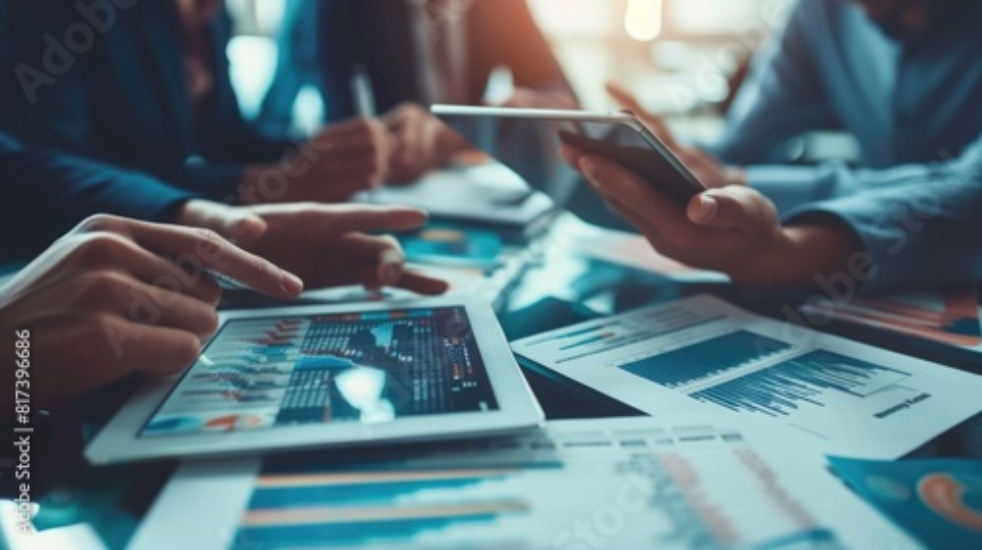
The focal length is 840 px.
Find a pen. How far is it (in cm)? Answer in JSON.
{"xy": [364, 103], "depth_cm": 84.7}
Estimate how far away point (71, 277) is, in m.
0.384
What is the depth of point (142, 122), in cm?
74.4
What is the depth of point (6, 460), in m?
0.356
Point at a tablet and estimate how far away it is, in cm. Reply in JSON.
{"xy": [330, 382], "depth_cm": 39.1}
